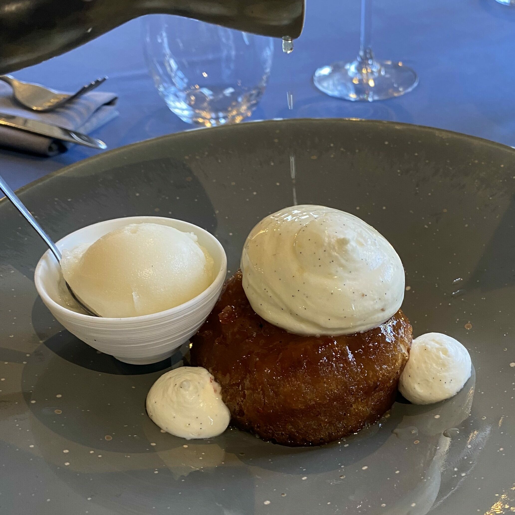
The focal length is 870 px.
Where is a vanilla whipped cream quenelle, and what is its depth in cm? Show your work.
Location: (321, 271)
Edges: (242, 254), (403, 291)
Span in pixels = √((403 − 242)² + (291 − 254)²) = 165 px
True span ≈ 6.9 cm
Depth = focal length × true span / span in pixels = 870 × 6.9 / 165 = 36.4 cm
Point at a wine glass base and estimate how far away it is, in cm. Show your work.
Location: (365, 80)
Edges: (313, 80), (417, 79)
Span in pixels = √((417 − 313)² + (80 − 79)²) = 104 px
True span ≈ 6.7 cm
Depth = focal length × true span / span in pixels = 870 × 6.7 / 104 = 56.0 cm
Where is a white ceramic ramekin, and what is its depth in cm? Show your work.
Location: (132, 329)
Edges: (41, 296), (213, 304)
Span in pixels = √((213 − 41)² + (304 − 296)²) = 172 px
True span ≈ 7.5 cm
Depth = focal length × true span / span in pixels = 870 × 7.5 / 172 = 37.9 cm
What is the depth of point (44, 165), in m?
0.491
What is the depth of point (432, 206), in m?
0.428
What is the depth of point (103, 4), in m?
0.361
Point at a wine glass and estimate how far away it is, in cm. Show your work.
Location: (206, 69)
Edges: (143, 40), (262, 93)
Span in pixels = √((262 − 143)² + (93 − 40)²) = 130 px
True span ≈ 7.7 cm
Depth = focal length × true span / span in pixels = 870 × 7.7 / 130 = 51.5 cm
